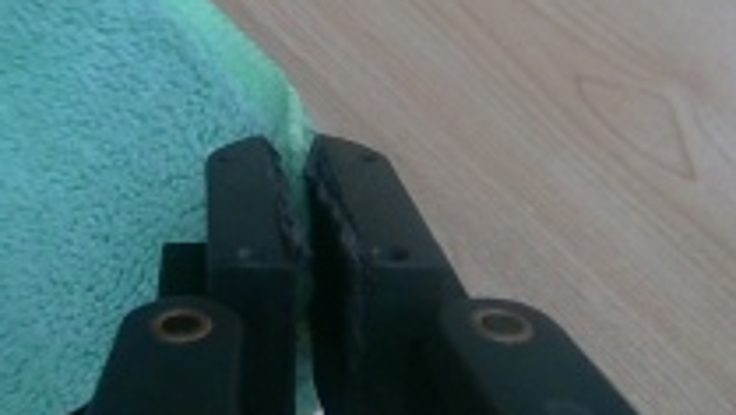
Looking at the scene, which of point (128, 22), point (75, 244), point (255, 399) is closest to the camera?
point (255, 399)

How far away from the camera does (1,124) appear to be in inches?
5.60

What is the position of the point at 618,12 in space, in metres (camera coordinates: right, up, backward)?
(0.057, 0.046, -0.190)

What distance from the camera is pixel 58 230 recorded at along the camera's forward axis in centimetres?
13.1

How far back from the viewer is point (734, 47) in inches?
7.54

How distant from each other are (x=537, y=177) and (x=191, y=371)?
0.12 meters

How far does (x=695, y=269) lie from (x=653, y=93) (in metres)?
0.04

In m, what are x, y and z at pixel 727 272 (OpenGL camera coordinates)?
(0.070, -0.013, -0.170)

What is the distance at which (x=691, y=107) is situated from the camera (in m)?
0.18

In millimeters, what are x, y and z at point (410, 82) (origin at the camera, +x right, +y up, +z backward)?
(9, 28, -173)

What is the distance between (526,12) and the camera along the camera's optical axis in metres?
0.18

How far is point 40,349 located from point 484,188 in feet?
0.31

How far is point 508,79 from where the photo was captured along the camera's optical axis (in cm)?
17.8

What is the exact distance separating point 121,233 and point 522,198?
8.3cm

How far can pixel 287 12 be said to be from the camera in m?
0.17

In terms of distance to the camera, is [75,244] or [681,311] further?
[681,311]

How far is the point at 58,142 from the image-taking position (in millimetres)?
141

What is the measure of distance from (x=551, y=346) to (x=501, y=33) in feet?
0.40

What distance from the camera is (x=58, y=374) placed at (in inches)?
4.61

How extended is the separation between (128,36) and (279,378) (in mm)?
99

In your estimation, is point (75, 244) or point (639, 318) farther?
point (639, 318)

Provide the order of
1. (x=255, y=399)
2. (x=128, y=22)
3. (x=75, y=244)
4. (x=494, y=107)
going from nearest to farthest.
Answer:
(x=255, y=399)
(x=75, y=244)
(x=128, y=22)
(x=494, y=107)

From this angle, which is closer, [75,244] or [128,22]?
[75,244]
